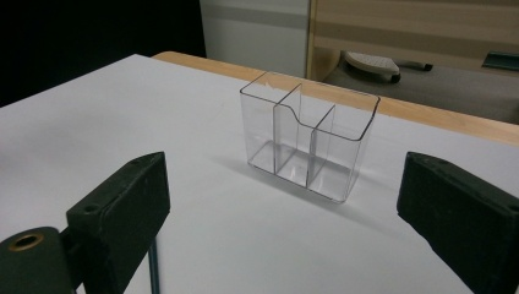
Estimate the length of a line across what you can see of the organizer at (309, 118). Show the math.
Real span ≈ 11.3 cm
Edge pixels: (285, 180), (313, 82)
Apparent span = √((313 - 285)² + (180 - 82)²) = 102 px
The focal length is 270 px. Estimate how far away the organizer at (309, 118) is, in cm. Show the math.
Depth = focal length · real span / apparent span = 270 · 11.3 / 102 = 29.9 cm
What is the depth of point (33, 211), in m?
0.291
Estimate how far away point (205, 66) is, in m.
0.633
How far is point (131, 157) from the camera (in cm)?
35.5
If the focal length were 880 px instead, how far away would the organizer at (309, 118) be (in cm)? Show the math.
Depth = focal length · real span / apparent span = 880 · 11.3 / 102 = 97.5 cm
